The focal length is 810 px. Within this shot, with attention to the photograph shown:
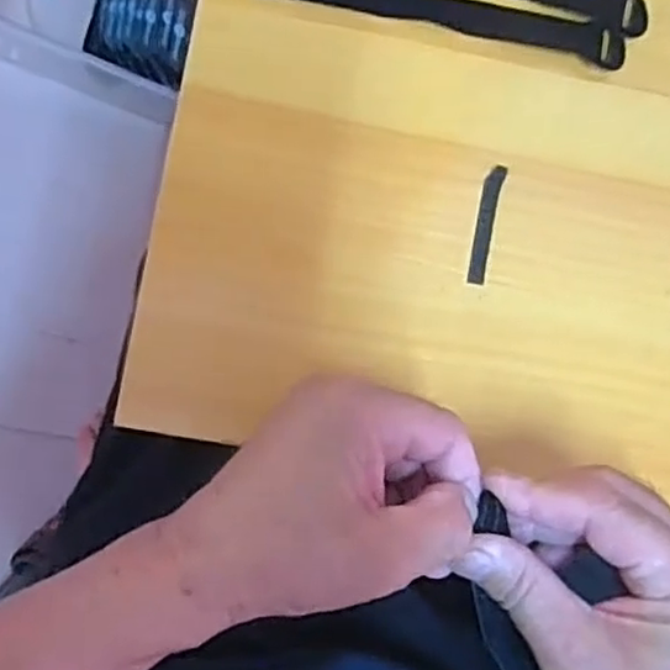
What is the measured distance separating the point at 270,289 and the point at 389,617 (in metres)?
0.186

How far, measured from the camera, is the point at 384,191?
15.81 inches

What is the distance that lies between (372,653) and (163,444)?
15.4cm

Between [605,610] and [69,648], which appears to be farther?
[605,610]

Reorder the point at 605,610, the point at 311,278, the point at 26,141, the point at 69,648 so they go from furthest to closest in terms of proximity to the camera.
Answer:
the point at 26,141
the point at 311,278
the point at 605,610
the point at 69,648

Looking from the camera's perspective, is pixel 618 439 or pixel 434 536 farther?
pixel 618 439

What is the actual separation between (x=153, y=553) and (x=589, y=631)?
15.7cm

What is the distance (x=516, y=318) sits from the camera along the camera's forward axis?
1.316 feet

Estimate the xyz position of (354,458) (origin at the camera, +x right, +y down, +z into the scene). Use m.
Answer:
(0.007, 0.043, 0.279)

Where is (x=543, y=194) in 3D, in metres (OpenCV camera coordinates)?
(0.105, -0.070, 0.410)

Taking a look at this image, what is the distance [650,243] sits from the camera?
16.21 inches

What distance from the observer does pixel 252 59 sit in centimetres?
39.3

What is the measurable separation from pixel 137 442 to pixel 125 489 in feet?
0.083

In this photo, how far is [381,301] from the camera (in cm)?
39.3

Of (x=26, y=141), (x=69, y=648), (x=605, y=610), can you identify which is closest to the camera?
(x=69, y=648)

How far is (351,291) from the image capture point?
393 mm

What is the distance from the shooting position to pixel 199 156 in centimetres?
38.4

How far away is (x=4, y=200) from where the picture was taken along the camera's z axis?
856 millimetres

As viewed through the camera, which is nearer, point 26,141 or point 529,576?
point 529,576

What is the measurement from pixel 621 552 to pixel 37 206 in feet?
2.419

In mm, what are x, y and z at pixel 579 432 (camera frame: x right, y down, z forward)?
(119, 48, 393)

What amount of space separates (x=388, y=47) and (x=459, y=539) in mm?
245

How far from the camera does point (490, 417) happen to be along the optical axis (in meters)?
0.392
